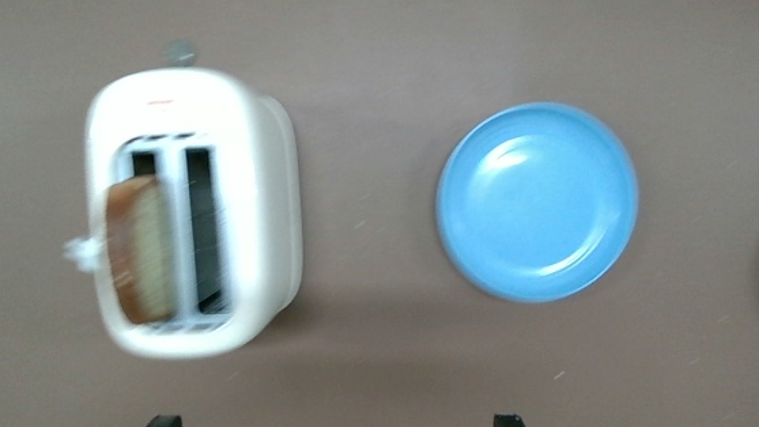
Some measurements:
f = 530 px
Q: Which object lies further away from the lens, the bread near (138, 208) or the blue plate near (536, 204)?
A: As for the bread near (138, 208) and the blue plate near (536, 204), the farther away is the blue plate.
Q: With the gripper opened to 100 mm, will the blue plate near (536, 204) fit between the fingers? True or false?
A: false
